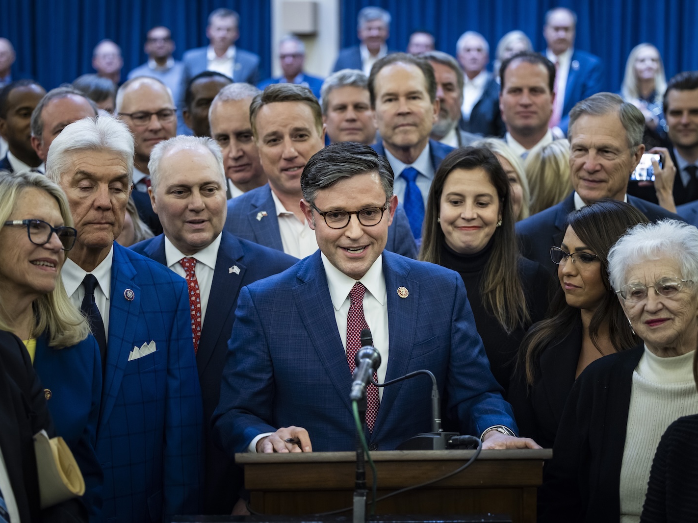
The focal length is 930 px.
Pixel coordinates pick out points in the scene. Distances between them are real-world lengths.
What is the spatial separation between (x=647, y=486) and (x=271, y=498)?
42.0 inches

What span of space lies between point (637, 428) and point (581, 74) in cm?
649

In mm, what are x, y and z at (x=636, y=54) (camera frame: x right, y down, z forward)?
(2716, -1956, 8795)

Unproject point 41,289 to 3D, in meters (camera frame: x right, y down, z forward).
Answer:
(-0.85, 0.08, 2.59)

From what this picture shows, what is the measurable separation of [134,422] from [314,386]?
0.60m

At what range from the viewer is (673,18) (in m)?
11.1

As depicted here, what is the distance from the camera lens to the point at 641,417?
287 cm

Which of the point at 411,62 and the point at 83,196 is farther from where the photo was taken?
the point at 411,62

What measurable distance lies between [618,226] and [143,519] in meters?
1.92

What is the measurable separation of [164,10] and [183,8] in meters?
0.28

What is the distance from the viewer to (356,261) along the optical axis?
2914 mm

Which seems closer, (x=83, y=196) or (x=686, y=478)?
(x=686, y=478)

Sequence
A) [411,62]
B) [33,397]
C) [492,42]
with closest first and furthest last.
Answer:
[33,397] → [411,62] → [492,42]

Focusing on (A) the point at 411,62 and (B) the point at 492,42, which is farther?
(B) the point at 492,42

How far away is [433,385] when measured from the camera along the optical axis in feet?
8.09

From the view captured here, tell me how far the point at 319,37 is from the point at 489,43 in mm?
2130

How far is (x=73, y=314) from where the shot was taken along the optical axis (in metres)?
2.73

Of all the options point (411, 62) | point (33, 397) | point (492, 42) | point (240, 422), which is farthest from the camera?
point (492, 42)

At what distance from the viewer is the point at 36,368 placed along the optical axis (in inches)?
105

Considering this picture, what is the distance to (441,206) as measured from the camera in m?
3.73

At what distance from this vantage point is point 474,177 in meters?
3.70

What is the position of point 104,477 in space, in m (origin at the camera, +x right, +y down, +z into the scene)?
(-0.76, 0.67, 2.89)

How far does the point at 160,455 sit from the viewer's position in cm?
308
